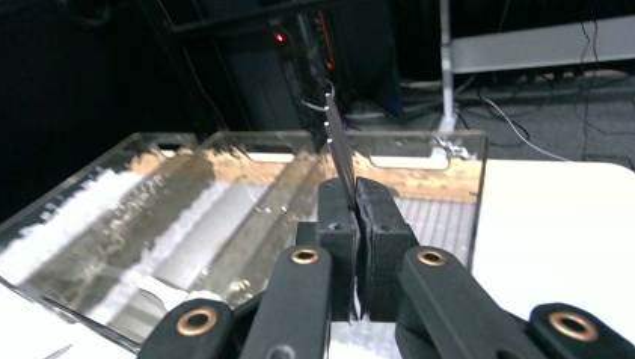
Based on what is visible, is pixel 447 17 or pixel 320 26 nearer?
pixel 447 17

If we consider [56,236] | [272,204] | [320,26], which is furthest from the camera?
[320,26]

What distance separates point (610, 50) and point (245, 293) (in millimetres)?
1818

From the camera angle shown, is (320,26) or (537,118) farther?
(320,26)

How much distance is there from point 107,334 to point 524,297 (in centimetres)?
34.7

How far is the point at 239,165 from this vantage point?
1.549ft

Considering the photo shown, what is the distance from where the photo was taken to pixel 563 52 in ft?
4.60

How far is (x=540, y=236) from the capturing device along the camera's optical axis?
0.921 feet

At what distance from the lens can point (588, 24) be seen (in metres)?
1.34

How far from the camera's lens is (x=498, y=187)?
333 mm

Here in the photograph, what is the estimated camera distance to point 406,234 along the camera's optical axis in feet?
0.24

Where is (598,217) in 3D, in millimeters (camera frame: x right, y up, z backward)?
(239, -33, -278)

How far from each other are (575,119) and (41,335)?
1758 mm

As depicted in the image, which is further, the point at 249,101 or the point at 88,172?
the point at 249,101

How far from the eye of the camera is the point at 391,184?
376 mm

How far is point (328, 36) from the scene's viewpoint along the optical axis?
1796 millimetres

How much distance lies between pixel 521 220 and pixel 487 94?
1.63 meters

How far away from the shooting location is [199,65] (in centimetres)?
138.2

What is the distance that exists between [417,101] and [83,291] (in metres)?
1.77

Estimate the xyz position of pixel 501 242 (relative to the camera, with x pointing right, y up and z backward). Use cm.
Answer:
(16.1, -5.5, -28.6)

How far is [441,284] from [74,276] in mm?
405

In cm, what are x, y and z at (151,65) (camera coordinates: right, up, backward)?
(-65.4, 44.9, -128.4)

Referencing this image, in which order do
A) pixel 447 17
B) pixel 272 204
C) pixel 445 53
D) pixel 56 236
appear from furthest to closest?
pixel 445 53 > pixel 447 17 > pixel 56 236 > pixel 272 204
